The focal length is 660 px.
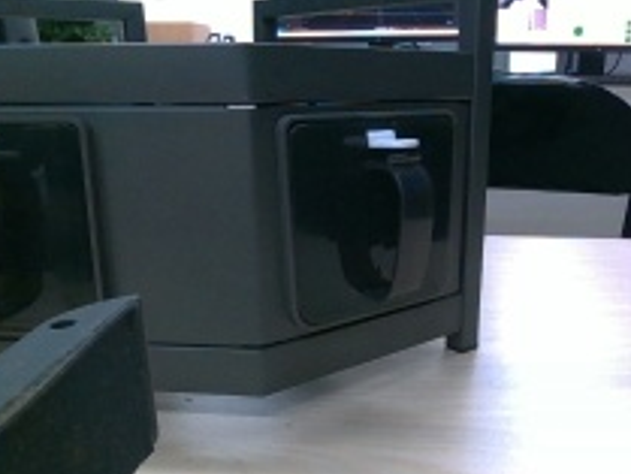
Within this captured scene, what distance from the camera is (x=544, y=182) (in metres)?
1.02

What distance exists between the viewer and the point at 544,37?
5.777 feet

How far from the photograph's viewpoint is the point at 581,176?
98.5 cm

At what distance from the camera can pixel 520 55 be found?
186.2cm

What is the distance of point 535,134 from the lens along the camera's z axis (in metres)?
0.99

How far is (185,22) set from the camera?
12.844 feet
